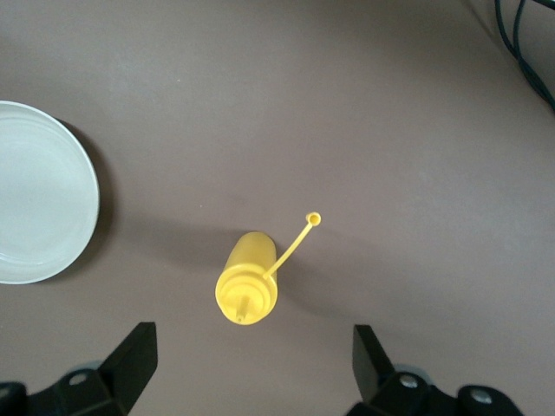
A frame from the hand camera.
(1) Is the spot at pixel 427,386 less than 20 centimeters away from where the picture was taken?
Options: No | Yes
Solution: Yes
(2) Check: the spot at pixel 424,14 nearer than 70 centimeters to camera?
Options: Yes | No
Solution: Yes
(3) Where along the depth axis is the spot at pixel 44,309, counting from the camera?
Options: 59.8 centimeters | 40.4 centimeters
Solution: 40.4 centimeters
